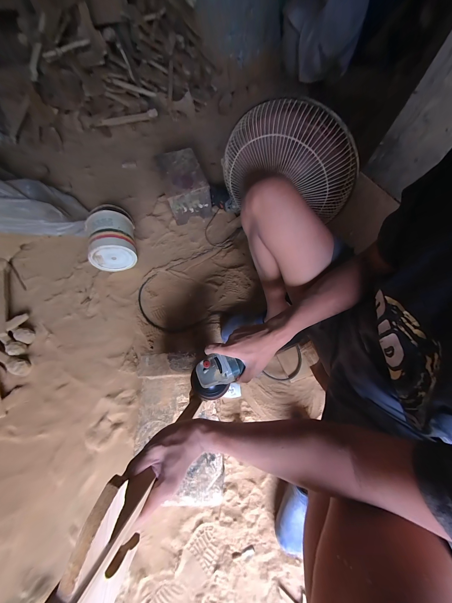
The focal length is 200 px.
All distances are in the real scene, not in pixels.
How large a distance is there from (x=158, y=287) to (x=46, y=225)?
540 mm

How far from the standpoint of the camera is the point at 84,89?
1.067 metres

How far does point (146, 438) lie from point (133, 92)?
66.89 inches

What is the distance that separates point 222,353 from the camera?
40.6cm

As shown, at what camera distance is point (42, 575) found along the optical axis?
0.497 metres

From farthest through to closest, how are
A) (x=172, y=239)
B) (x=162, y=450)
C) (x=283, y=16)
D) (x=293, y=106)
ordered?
(x=283, y=16) > (x=172, y=239) > (x=293, y=106) > (x=162, y=450)

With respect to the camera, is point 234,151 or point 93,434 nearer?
point 234,151

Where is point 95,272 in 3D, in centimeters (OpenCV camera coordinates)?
(-59.0, -13.0, 92.0)

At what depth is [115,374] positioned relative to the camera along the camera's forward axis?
710 mm

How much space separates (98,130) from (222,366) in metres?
1.490

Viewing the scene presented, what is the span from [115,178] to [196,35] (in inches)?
36.12

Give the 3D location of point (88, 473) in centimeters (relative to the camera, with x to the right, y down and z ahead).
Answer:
(-40.1, 49.9, 59.1)

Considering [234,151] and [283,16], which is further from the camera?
[283,16]

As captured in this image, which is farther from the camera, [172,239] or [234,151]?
[172,239]

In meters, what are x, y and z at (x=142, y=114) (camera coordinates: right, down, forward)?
(-0.484, -1.088, 1.181)

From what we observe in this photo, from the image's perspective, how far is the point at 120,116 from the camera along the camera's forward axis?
116.7 centimetres

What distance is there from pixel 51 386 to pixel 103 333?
232 millimetres

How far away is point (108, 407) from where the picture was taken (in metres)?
0.670

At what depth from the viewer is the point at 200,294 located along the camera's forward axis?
33.74 inches

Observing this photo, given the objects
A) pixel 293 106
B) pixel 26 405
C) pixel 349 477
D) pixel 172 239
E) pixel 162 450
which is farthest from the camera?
pixel 172 239

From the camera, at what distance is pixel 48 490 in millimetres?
581

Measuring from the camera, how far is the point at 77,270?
2.975 ft

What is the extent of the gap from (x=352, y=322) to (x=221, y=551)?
0.657 meters
